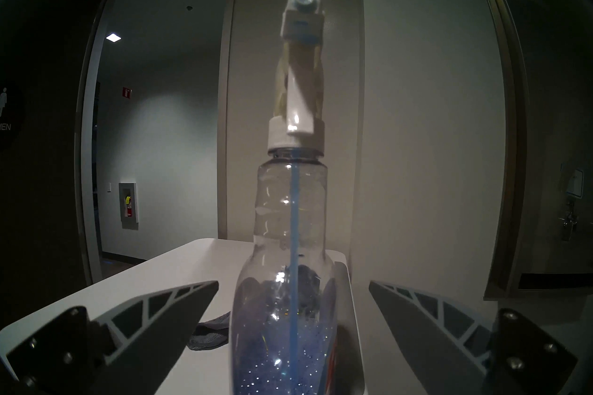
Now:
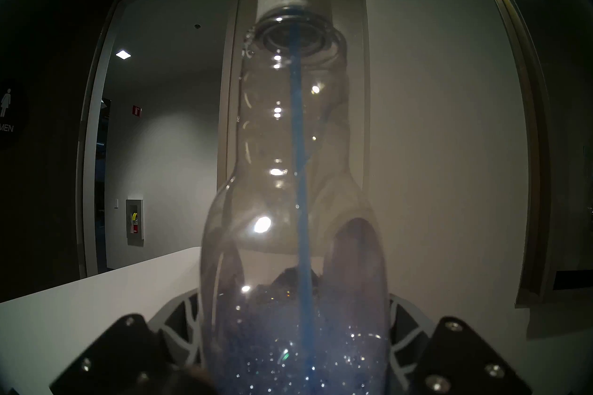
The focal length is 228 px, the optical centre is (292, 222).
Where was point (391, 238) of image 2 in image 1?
[376, 238]
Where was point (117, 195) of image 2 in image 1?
[109, 179]
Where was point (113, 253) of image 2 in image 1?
[108, 237]
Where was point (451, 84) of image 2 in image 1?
[438, 101]
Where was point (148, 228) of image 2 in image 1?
[142, 212]
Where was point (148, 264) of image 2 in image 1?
[160, 259]
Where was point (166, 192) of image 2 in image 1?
[159, 176]
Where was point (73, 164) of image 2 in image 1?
[71, 156]
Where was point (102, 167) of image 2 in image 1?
[93, 150]
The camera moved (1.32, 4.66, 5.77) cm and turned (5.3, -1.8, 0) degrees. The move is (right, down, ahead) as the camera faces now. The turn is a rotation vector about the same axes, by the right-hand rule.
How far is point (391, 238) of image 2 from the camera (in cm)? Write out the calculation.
Match in image 1: (376, 238)
Lens distortion: small
Corrected for the turn = (376, 238) rotated by (-5.3, 1.8, 0) degrees = (385, 260)
Disparity in y = 260 - 238 = 22 px
Pixels from centre = 260 - 222 = 38 px
Depth = (focal length * move down - pixels from centre * move ahead) / disparity = (228 * 4.66 - 38 * 5.77) / 22 = (1062.48 - 219.26) / 22 = 843.22 / 22 = 38.3 cm
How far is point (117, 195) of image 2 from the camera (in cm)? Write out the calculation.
Match in image 1: (109, 179)
Lens distortion: too large to triangulate
Estimated depth: about 299.9 cm
